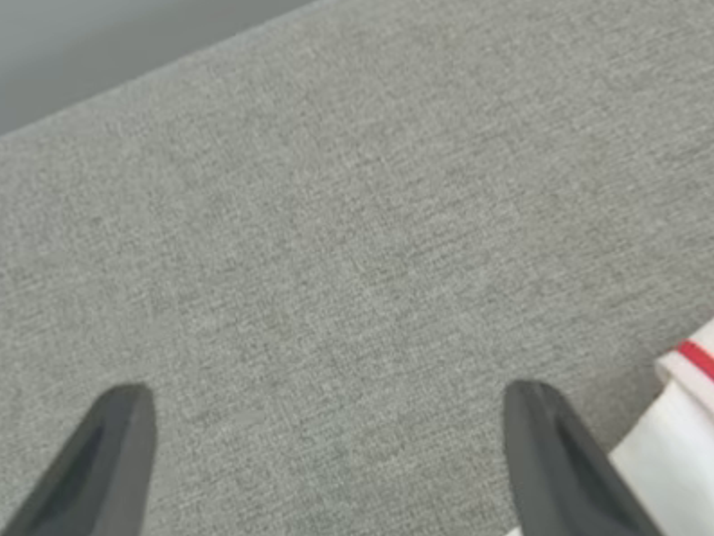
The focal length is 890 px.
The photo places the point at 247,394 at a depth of 0.21 m.
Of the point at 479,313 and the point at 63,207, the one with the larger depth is the point at 63,207.
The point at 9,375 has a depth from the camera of 0.22 m.
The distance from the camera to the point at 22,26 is 0.50 m.
